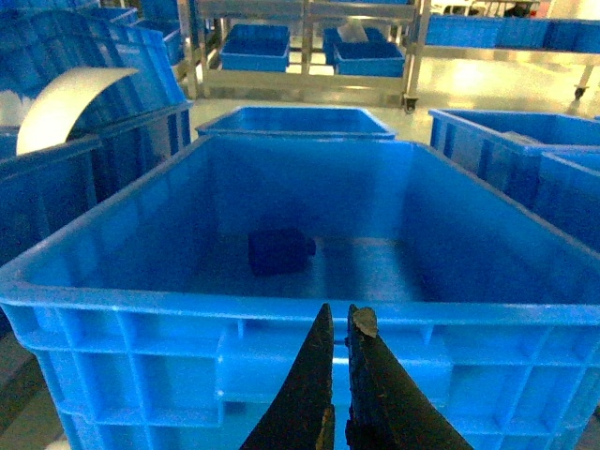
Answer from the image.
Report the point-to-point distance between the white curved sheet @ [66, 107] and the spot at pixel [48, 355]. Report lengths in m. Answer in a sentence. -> The distance separating the white curved sheet @ [66, 107] and the spot at pixel [48, 355] is roughly 0.403m.
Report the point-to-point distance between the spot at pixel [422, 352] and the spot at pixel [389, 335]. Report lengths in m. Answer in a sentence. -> The distance separating the spot at pixel [422, 352] and the spot at pixel [389, 335] is roughly 0.015m.
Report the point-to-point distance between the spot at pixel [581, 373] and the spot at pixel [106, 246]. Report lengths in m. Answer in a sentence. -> The distance separating the spot at pixel [581, 373] and the spot at pixel [106, 246] is roughly 0.278m.
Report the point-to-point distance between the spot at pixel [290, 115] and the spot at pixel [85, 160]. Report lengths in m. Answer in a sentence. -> The distance separating the spot at pixel [290, 115] and the spot at pixel [85, 160] is roughly 0.570m.
